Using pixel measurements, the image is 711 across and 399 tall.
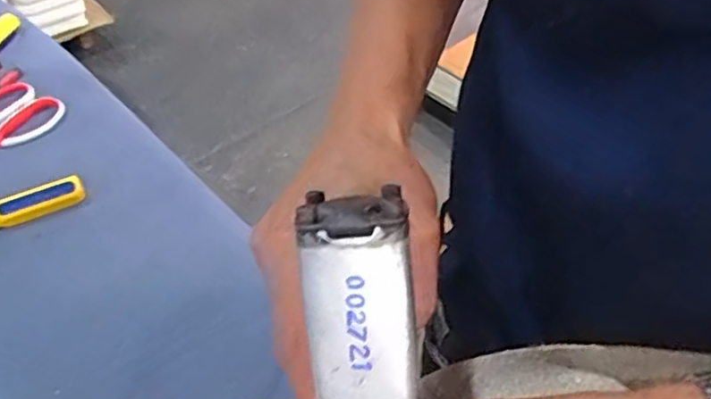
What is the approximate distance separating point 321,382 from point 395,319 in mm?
39

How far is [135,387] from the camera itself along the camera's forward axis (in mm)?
503

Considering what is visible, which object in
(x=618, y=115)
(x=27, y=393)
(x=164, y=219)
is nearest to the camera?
(x=618, y=115)

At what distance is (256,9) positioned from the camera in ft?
7.440

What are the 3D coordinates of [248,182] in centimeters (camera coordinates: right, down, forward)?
(-30.0, -4.2, 172.6)

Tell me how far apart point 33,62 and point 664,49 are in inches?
30.99

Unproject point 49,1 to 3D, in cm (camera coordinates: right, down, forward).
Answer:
(-94.6, -60.5, 193.0)

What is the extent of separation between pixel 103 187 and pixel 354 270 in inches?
19.50

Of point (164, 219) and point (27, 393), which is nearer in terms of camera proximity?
point (27, 393)

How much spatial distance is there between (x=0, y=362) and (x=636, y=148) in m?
0.506

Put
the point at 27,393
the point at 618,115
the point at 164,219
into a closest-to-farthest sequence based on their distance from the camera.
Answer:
the point at 618,115
the point at 27,393
the point at 164,219

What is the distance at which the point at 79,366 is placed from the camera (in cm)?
51.3

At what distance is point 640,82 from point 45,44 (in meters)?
0.799

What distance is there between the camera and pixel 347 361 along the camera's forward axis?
235 millimetres

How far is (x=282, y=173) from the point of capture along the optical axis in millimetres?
1759

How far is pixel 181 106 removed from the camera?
6.286 ft

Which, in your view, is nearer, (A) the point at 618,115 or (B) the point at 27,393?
(A) the point at 618,115

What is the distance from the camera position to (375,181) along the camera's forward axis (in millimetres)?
282

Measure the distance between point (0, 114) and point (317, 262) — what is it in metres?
0.643

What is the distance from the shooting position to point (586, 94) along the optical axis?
26.6 centimetres

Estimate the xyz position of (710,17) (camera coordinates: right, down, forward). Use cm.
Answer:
(10.6, -5.4, 20.9)

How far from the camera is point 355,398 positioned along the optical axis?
0.781 feet
